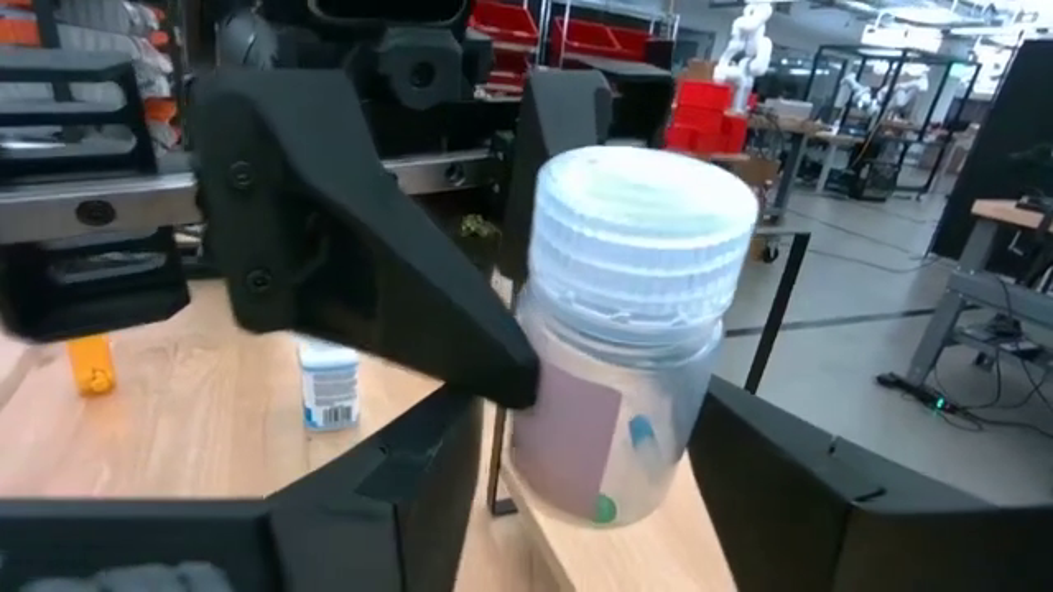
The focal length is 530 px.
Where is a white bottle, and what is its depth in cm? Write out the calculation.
Pixel: (326, 359)
Edges: (301, 383), (356, 383)
Apparent span = 356 - 301 = 55 px
Real span ~ 3.5 cm
Depth = focal length * real span / apparent span = 530 * 3.5 / 55 = 33.7 cm
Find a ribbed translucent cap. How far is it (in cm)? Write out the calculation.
Pixel: (645, 212)
Edges: (534, 230), (742, 260)
Apparent span = sqrt((742 - 534)**2 + (260 - 230)**2) = 210 px
Real span ~ 3.0 cm
Depth = focal length * real span / apparent span = 530 * 3.0 / 210 = 7.6 cm
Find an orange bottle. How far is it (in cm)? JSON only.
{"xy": [101, 387], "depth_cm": 38.3}
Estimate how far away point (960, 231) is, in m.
3.23
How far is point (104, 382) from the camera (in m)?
0.38
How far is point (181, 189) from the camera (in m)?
0.11
